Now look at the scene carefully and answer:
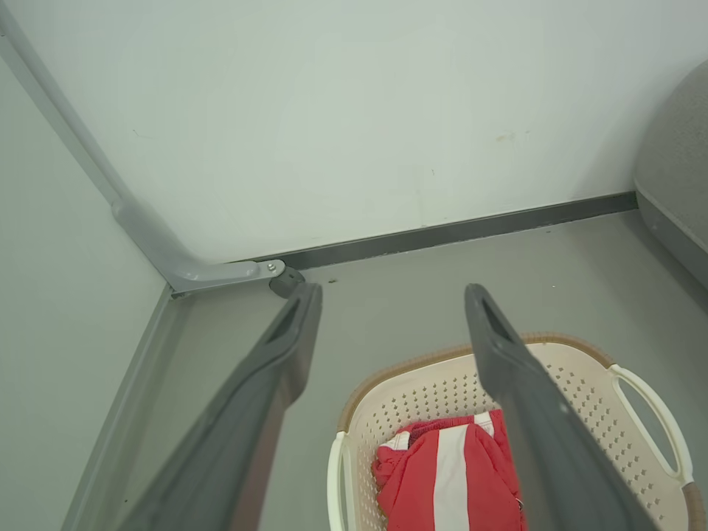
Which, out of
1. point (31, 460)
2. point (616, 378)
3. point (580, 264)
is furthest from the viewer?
point (580, 264)

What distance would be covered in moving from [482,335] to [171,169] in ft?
1.965

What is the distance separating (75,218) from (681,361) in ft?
2.829

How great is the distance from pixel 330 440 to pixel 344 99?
1.576 ft

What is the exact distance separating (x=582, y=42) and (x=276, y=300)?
64.0 cm

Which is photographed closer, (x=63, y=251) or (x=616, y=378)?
(x=616, y=378)

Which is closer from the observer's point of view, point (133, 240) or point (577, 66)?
point (577, 66)

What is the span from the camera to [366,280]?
0.677 metres

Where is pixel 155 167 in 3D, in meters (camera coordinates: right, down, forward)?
(-0.301, -0.151, 0.574)

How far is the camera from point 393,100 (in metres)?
0.525

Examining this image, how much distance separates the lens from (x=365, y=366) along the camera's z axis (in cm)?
54.7

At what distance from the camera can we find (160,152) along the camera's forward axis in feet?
1.836

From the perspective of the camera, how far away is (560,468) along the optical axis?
63mm

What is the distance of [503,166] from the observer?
1.977 feet

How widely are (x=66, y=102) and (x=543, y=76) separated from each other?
2.192 ft

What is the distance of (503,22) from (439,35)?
0.290 feet

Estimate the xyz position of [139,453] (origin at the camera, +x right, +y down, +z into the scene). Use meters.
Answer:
(-0.303, 0.266, 0.507)

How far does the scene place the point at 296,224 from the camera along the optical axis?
662 millimetres

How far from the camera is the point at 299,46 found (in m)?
0.476

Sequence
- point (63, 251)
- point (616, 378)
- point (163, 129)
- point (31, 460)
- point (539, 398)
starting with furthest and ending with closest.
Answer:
point (163, 129)
point (63, 251)
point (31, 460)
point (616, 378)
point (539, 398)

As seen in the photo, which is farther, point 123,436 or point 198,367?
point 198,367

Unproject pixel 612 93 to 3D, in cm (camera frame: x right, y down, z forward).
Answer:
(41.0, -27.6, 52.3)

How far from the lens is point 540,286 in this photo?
590 millimetres
